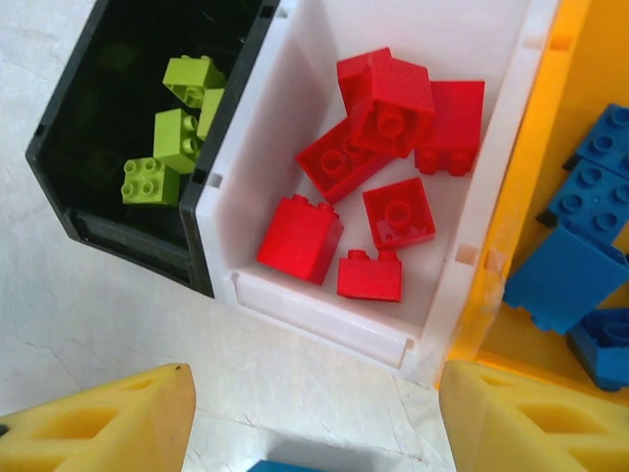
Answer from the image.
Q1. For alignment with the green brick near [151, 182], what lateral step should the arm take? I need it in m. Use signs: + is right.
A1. -0.106

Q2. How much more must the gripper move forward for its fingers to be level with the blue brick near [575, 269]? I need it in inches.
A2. 2.7

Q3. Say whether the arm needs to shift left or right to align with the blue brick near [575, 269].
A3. right

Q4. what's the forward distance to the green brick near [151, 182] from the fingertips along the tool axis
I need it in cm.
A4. 17.4

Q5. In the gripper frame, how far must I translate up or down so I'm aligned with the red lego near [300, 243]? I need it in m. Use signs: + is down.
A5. 0.021

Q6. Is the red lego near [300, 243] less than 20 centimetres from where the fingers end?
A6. yes

